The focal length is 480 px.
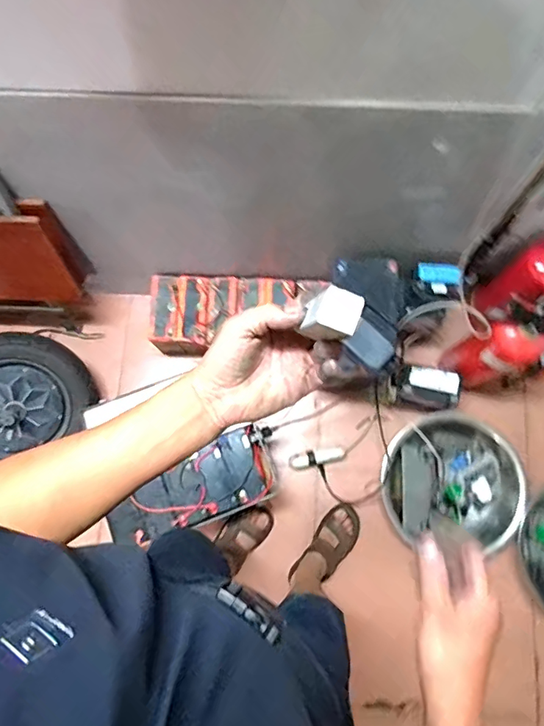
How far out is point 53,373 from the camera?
1263 mm

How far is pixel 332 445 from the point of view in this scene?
1.377 meters

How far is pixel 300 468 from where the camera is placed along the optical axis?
1323mm

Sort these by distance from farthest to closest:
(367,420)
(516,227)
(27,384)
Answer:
(367,420)
(27,384)
(516,227)

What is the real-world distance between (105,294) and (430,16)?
1033 mm

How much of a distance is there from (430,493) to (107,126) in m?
1.137

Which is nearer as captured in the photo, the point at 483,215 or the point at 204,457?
the point at 483,215

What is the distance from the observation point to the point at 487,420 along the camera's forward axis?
134.7 centimetres

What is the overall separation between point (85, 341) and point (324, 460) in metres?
0.781

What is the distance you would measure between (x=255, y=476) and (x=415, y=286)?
59.1 cm

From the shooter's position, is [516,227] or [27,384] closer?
[516,227]

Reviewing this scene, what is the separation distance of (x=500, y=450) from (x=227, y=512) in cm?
73.5

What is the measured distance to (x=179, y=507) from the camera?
1171 millimetres

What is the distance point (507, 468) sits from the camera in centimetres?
126.4

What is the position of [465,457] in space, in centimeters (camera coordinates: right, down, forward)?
(52.2, 25.6, 130.6)

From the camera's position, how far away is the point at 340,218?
1.317m

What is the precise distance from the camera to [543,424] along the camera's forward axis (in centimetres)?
138.4

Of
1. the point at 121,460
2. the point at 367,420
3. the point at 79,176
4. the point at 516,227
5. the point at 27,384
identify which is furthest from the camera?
the point at 367,420

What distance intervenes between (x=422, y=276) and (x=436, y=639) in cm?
85.2

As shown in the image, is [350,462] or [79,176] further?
[350,462]

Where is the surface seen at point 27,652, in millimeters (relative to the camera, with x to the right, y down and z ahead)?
(-105, 124, 207)

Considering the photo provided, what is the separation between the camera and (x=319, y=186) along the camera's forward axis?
4.151 feet

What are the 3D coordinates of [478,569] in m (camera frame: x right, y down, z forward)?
(0.178, 0.178, 0.418)
